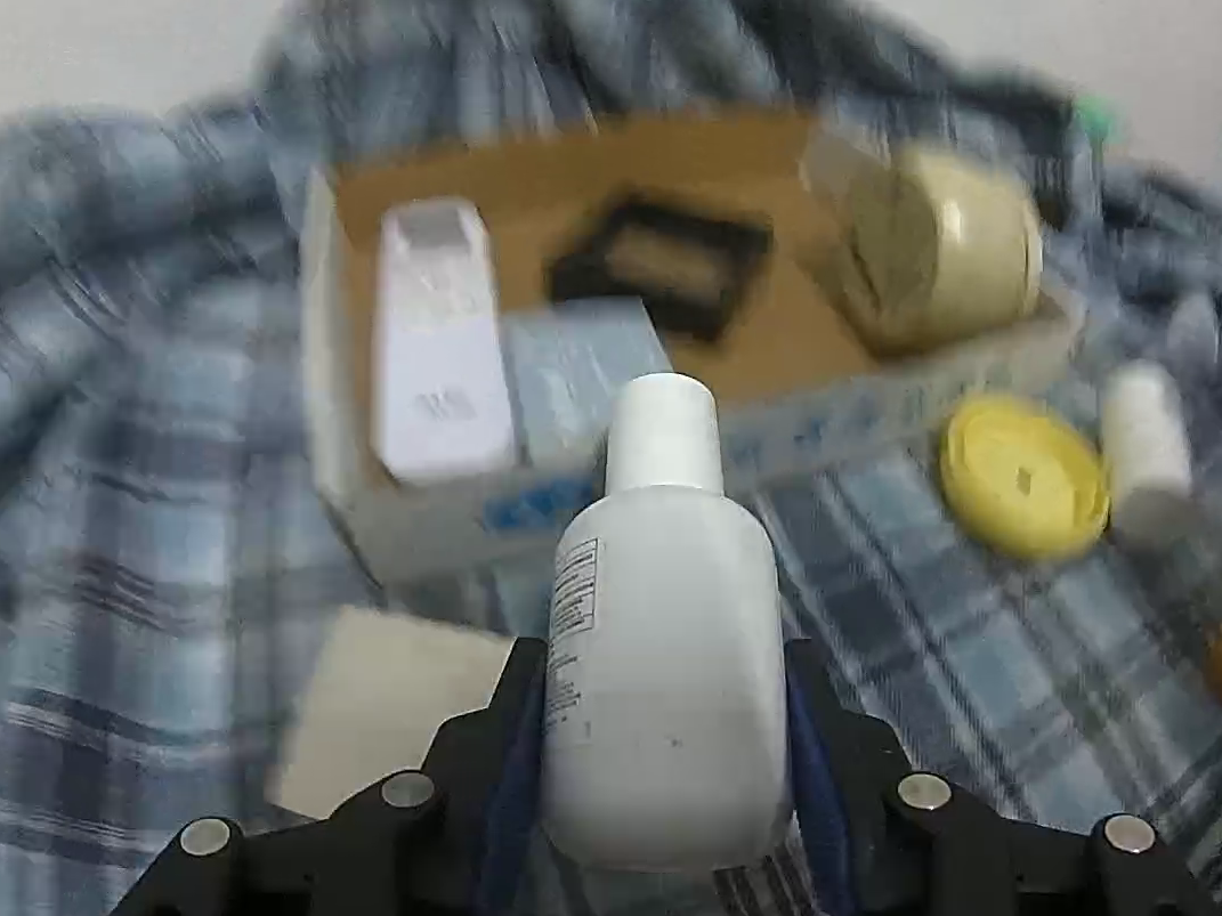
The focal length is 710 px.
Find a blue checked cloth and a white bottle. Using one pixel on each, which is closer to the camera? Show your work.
Blue checked cloth: pixel (79, 413), depth ≈ 16.0 cm
White bottle: pixel (668, 661), depth ≈ 9.6 cm
Comparison: 9.6 < 16.0
Closer to the camera: white bottle
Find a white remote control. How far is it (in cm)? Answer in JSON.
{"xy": [439, 372], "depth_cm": 19.6}
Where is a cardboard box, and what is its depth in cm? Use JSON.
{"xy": [782, 335], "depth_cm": 24.1}
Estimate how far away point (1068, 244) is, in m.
0.291
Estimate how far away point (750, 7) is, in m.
0.277
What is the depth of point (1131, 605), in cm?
17.3
